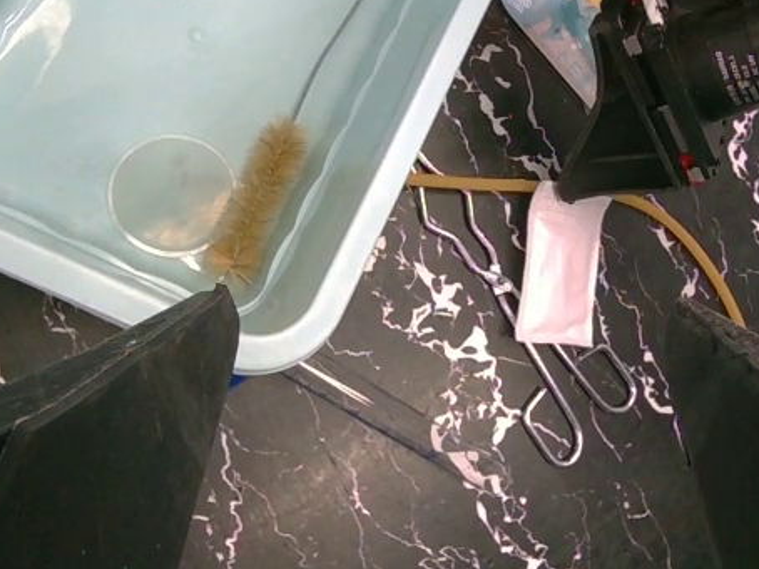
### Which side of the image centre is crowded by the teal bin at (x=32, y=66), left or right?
left

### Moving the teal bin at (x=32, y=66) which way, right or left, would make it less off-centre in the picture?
right

